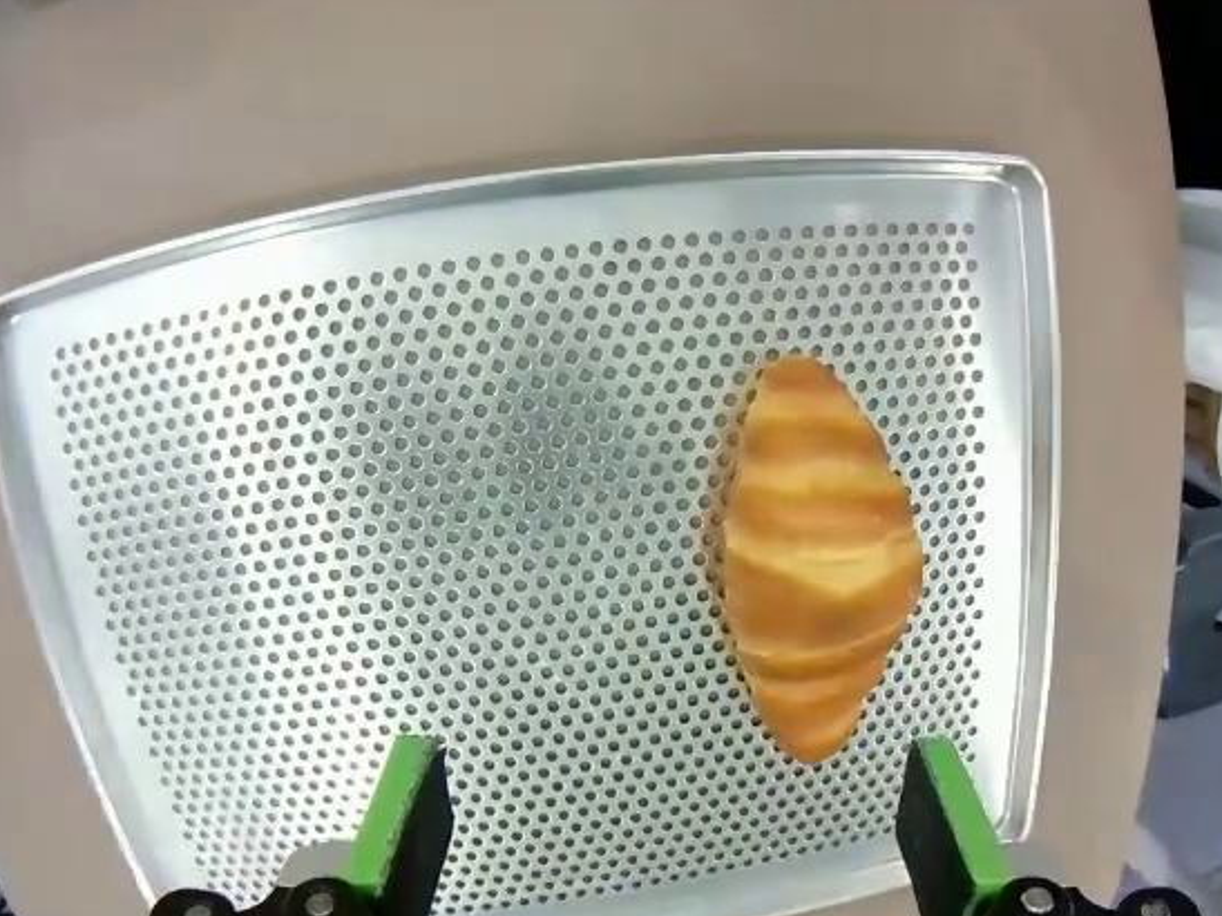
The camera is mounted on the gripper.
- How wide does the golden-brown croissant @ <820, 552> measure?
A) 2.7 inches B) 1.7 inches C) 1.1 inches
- A
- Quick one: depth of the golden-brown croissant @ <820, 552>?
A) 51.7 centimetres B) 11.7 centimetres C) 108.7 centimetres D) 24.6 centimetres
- D
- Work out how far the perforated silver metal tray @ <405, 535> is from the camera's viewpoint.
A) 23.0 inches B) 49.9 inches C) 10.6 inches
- C
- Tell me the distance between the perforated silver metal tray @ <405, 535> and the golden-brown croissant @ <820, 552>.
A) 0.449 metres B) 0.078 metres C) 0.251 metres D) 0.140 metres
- D
